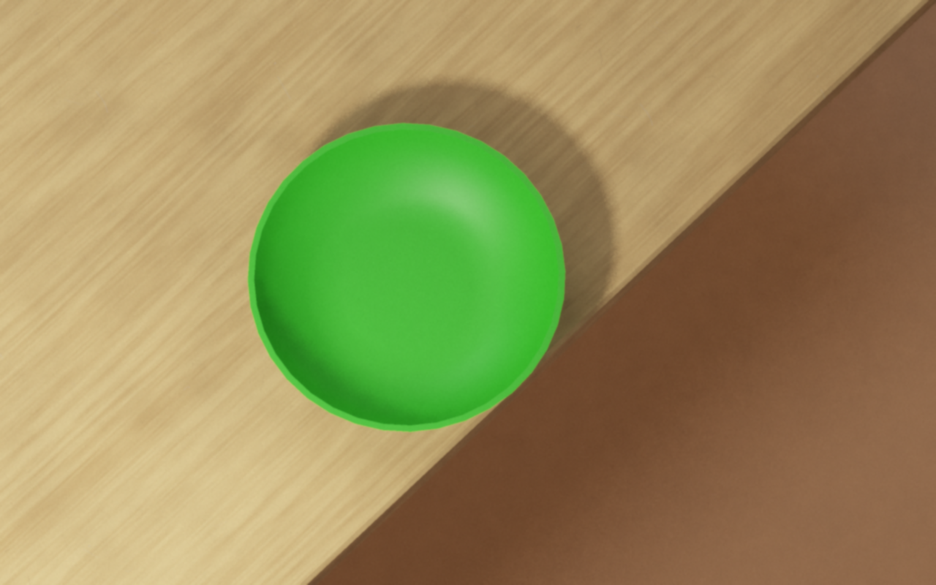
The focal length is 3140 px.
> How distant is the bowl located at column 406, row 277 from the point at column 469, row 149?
0.07 metres
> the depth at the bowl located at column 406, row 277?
1.47 metres
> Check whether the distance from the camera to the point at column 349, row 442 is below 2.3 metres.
yep
